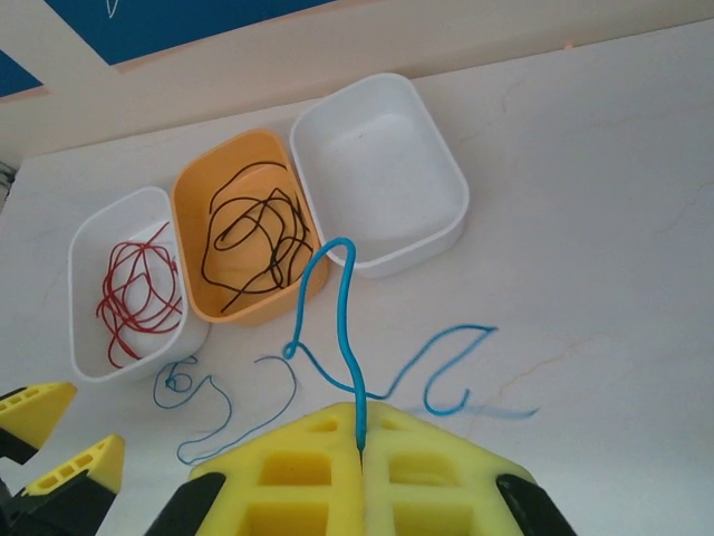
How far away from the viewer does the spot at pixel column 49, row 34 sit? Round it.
Depth: 22 inches.
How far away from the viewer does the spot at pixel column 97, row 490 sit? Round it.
Depth: 12 inches.
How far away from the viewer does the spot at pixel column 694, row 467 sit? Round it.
Depth: 14 inches.
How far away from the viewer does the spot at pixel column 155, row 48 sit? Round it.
Depth: 23 inches.
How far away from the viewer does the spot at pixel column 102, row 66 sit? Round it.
Depth: 24 inches.
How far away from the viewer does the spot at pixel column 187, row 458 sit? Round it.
Depth: 19 inches.
